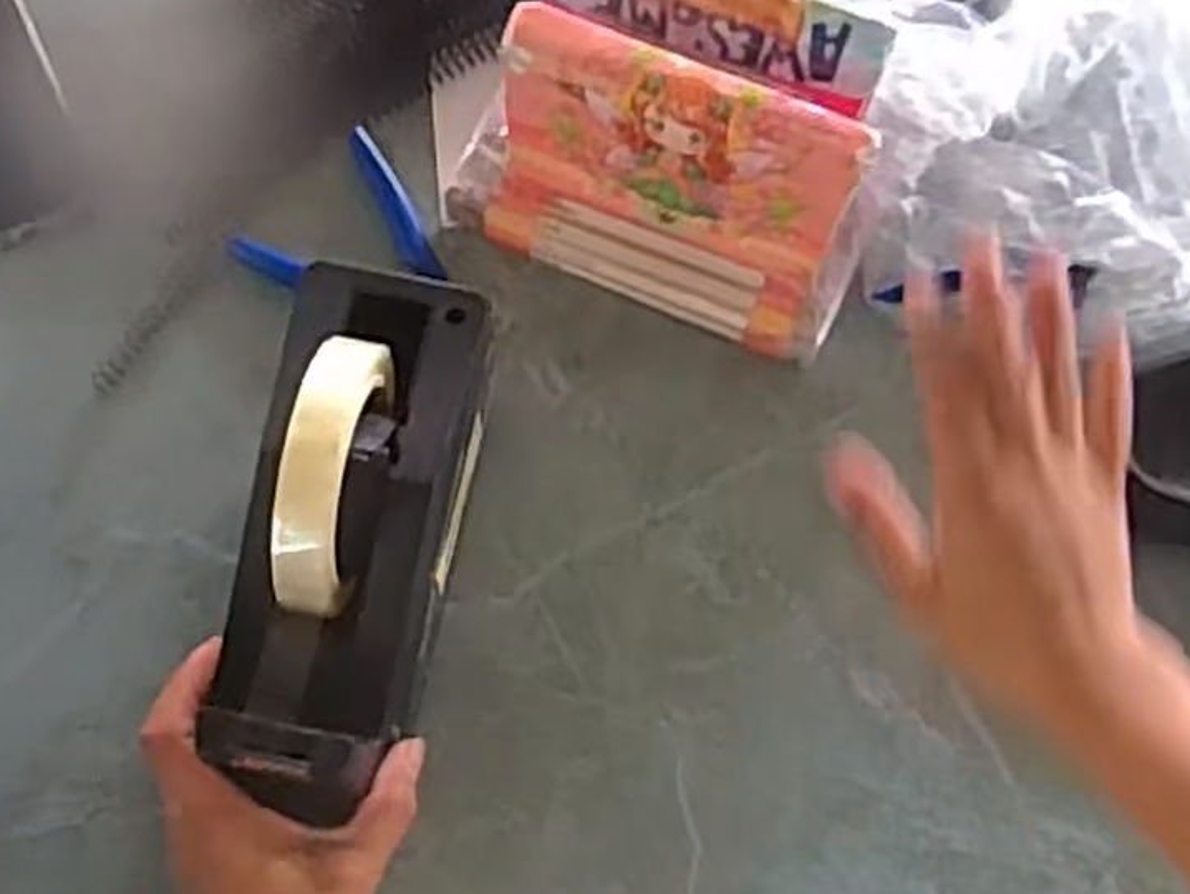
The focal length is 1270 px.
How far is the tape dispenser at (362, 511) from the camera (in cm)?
47.2
